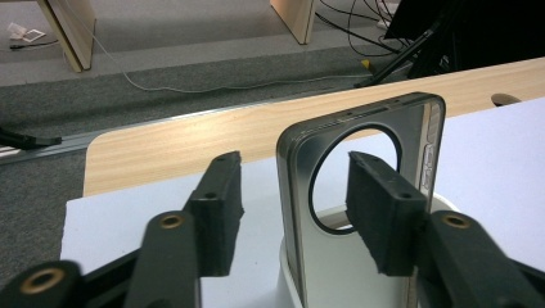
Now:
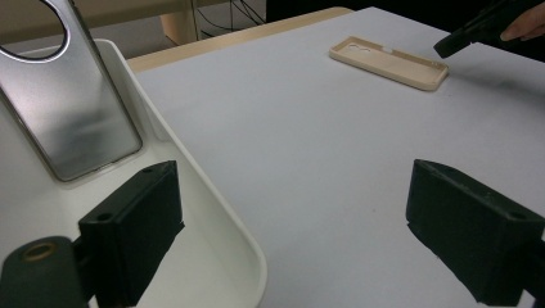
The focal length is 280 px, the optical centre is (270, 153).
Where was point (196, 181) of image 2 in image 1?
out of view
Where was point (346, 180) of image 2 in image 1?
out of view
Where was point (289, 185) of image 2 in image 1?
out of view
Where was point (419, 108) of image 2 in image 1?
out of view
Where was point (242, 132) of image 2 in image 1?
out of view
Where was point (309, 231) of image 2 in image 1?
out of view
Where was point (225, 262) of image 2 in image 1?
out of view
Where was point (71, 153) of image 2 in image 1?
out of view
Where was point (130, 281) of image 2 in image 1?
on the gripper
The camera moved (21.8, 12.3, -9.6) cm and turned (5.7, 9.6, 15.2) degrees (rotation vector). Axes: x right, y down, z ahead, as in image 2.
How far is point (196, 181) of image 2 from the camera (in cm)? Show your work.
In image 1: out of view, so can't triangulate
Estimated depth ~ 15.7 cm
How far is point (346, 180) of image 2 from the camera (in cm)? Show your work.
In image 1: out of view, so can't triangulate
Estimated depth ~ 26.0 cm
